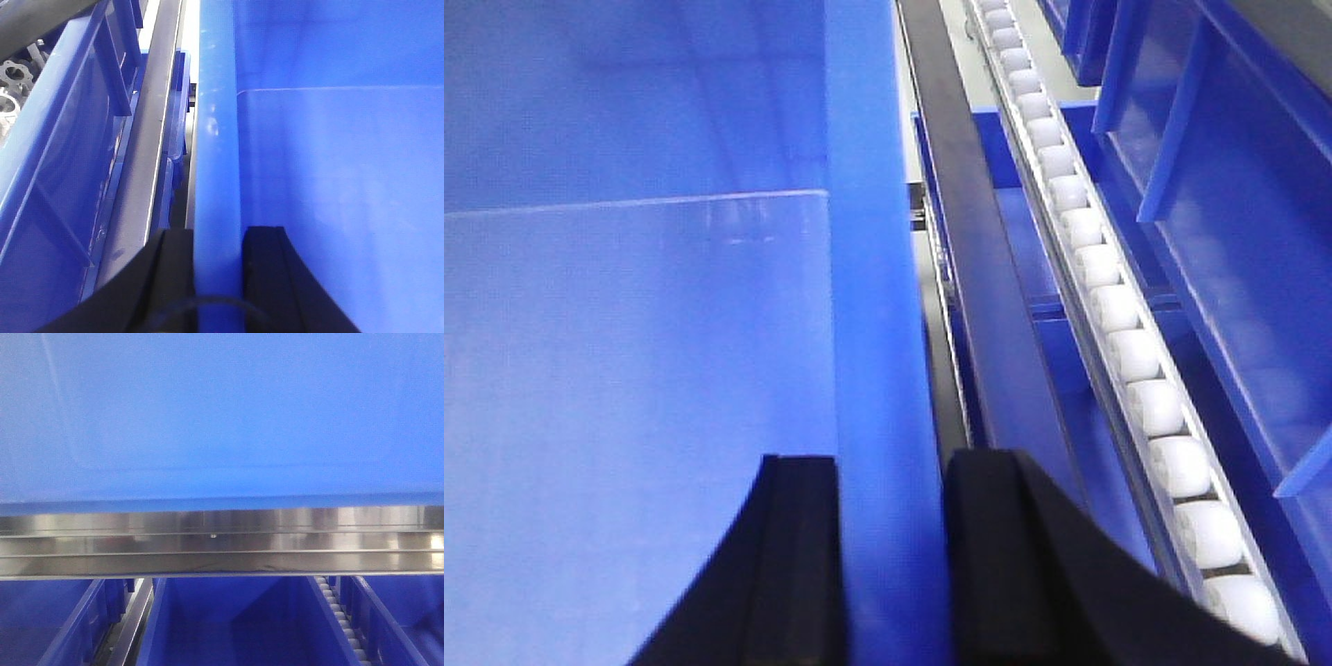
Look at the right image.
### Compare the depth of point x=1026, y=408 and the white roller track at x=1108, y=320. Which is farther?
white roller track at x=1108, y=320

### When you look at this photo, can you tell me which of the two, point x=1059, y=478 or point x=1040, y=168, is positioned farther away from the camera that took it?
point x=1040, y=168

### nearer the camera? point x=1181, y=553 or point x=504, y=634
point x=504, y=634

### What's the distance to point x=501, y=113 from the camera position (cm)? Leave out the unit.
27.2

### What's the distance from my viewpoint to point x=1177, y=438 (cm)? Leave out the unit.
37.0

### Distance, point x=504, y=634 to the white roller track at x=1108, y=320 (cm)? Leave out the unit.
34.7

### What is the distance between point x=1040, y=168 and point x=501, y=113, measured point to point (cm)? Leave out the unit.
35.7

